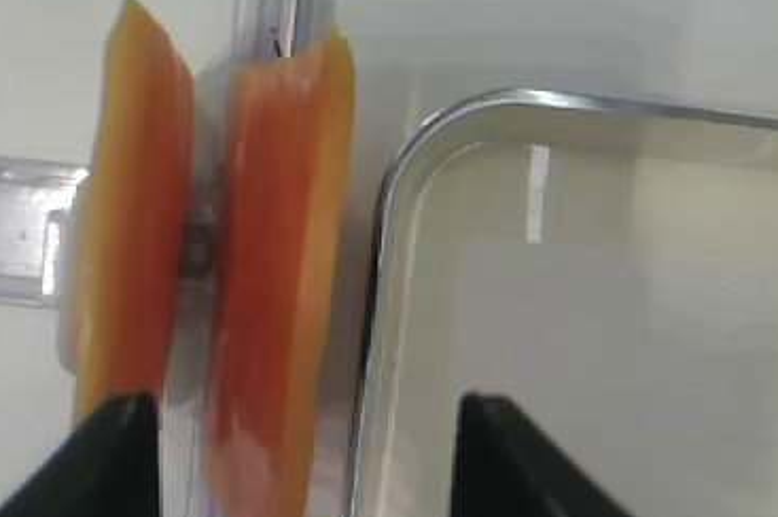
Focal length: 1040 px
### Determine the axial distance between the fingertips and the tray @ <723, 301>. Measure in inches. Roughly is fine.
5 in.

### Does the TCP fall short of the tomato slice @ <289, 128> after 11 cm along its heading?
No.

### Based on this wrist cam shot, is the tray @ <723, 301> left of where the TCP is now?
No.

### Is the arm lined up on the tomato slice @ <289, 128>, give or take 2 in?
Yes.

